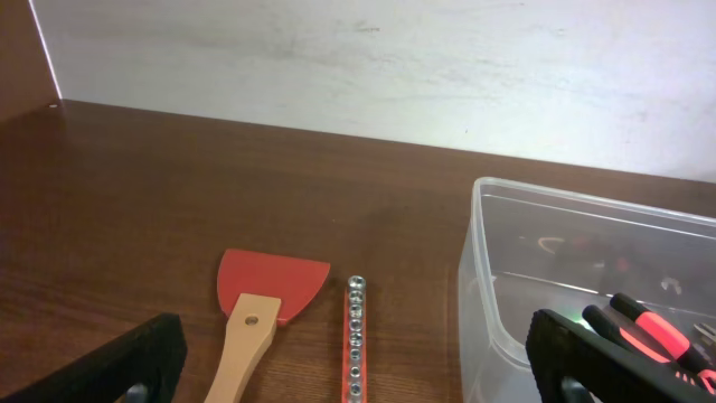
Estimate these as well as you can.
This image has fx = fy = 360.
Taken left-right from the claw, the wooden handle at pixel (254, 314) is located 79 millimetres left.
